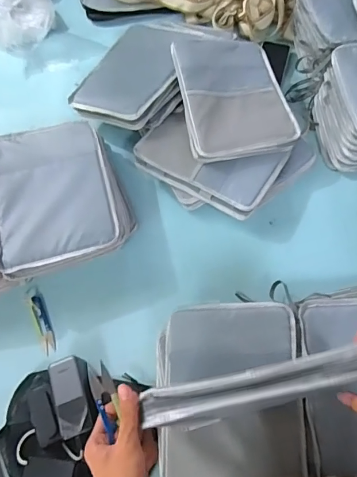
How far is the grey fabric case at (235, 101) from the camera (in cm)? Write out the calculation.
Opposite edges: (221, 39), (246, 157)
Real span ≈ 25.7 cm
Span in pixels = √((246 − 221)² + (157 − 39)²) = 121 px
Focal length ≈ 410 px
Distance from the camera = focal length × real span / span in pixels = 410 × 25.7 / 121 = 87.1 cm
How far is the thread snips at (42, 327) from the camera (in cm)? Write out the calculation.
Opposite edges: (34, 294), (53, 353)
Real span ≈ 12.3 cm
Span in pixels = √((53 − 34)² + (353 − 294)²) = 62 px
Distance from the camera = focal length × real span / span in pixels = 410 × 12.3 / 62 = 81.3 cm
